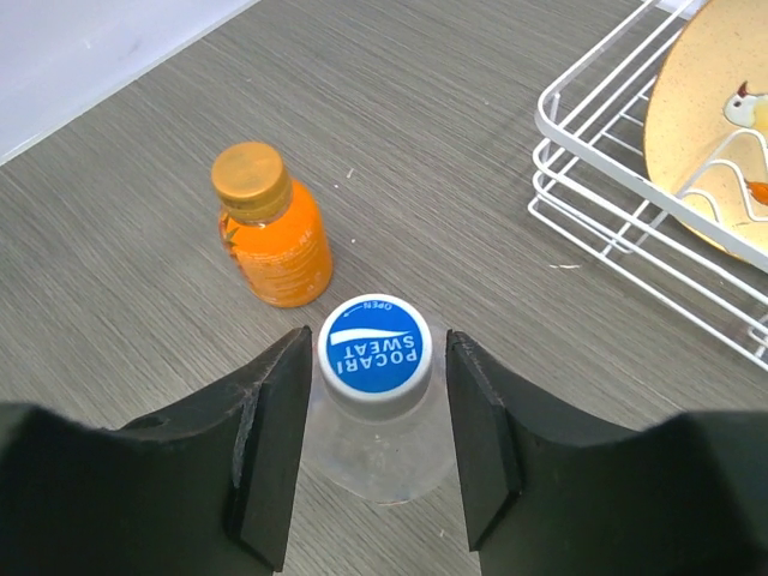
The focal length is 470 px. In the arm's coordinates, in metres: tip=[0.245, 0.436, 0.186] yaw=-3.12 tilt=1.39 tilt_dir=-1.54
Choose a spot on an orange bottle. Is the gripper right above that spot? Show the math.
Orange bottle: pixel (270, 221)
Spot straight below the gripper: (377, 344)
Error right in the image ~ -0.064 m
Error up in the image ~ 0.101 m
Image right, in the arm's axes = (cos(yaw), sin(yaw)) = (cos(-3.12), sin(-3.12)) = (-1.000, -0.022)
Image up, in the arm's axes = (-sin(yaw), cos(yaw)) = (0.022, -1.000)
Move = error right * image right + error up * image up = -0.064 * (-1.000, -0.022) + 0.101 * (0.022, -1.000) = (0.066, -0.100) m
Target = tip + move = (0.245, 0.436) + (0.066, -0.100) = (0.311, 0.336) m
Length of the move = sqrt(0.066**2 + (-0.100)**2) = 0.120 m
Lined up (within 0.02 m)? 0.120 >= 0.02, so no
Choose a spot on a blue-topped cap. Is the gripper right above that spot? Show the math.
Blue-topped cap: pixel (375, 342)
Spot straight below the gripper: (377, 344)
Error right in the image ~ 0.002 m
Error up in the image ~ -0.010 m
Image right, in the arm's axes = (cos(yaw), sin(yaw)) = (cos(-3.12), sin(-3.12)) = (-1.000, -0.022)
Image up, in the arm's axes = (-sin(yaw), cos(yaw)) = (0.022, -1.000)
Move = error right * image right + error up * image up = 0.002 * (-1.000, -0.022) + (-0.010) * (0.022, -1.000) = (-0.002, 0.010) m
Target = tip + move = (0.245, 0.436) + (-0.002, 0.010) = (0.243, 0.446) m
Length of the move = sqrt((-0.002)**2 + 0.010**2) = 0.010 m
Lined up (within 0.02 m)? 0.010 < 0.02, so yes
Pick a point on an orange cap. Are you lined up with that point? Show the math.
Orange cap: pixel (249, 174)
Spot straight below the gripper: (377, 344)
Error right in the image ~ -0.071 m
Error up in the image ~ 0.114 m
Image right, in the arm's axes = (cos(yaw), sin(yaw)) = (cos(-3.12), sin(-3.12)) = (-1.000, -0.022)
Image up, in the arm's axes = (-sin(yaw), cos(yaw)) = (0.022, -1.000)
Move = error right * image right + error up * image up = -0.071 * (-1.000, -0.022) + 0.114 * (0.022, -1.000) = (0.074, -0.112) m
Target = tip + move = (0.245, 0.436) + (0.074, -0.112) = (0.319, 0.324) m
Length of the move = sqrt(0.074**2 + (-0.112)**2) = 0.134 m
Lined up (within 0.02 m)? 0.134 >= 0.02, so no
